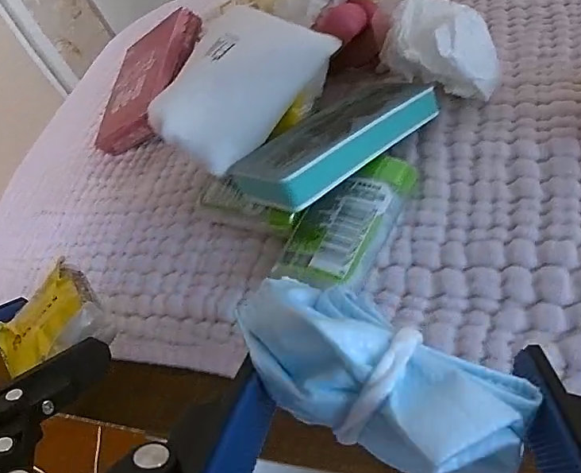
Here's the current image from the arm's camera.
1. Which is farther from the spot the photo was taken from, the point at <294, 446> or the crumpled blue face mask at <390, 387>?
The point at <294, 446> is farther.
